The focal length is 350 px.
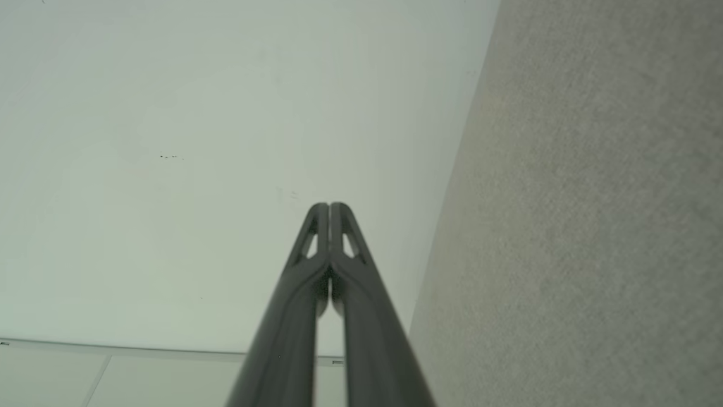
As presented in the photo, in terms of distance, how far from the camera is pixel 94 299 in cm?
74.8

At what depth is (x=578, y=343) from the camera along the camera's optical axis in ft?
0.66

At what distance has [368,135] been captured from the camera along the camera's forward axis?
1.964 ft

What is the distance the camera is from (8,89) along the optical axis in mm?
510

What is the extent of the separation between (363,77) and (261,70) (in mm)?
169

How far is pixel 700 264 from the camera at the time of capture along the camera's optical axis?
141mm

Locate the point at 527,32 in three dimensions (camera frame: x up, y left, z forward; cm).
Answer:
(12.3, -11.9, 25.2)

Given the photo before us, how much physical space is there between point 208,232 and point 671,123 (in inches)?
27.13

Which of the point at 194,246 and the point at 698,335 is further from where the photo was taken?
the point at 194,246

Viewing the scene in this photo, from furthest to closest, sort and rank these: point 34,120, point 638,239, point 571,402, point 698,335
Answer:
1. point 34,120
2. point 571,402
3. point 638,239
4. point 698,335

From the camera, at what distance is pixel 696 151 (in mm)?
140

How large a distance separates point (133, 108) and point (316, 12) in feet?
1.14

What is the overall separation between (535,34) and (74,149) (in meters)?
0.71

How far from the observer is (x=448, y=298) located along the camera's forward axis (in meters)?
0.42

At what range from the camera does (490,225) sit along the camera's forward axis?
1.010 feet

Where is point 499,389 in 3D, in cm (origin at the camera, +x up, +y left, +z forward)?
(-15.0, -11.1, 28.9)

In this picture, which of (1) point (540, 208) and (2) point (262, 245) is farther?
(2) point (262, 245)

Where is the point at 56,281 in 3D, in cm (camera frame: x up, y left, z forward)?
(-18.2, 70.1, 71.5)

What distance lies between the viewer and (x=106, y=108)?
1.761ft

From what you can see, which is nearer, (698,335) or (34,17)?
(698,335)

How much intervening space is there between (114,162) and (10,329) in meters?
0.63

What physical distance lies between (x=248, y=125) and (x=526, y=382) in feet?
1.72

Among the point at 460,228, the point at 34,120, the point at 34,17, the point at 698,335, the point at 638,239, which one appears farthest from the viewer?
the point at 34,120
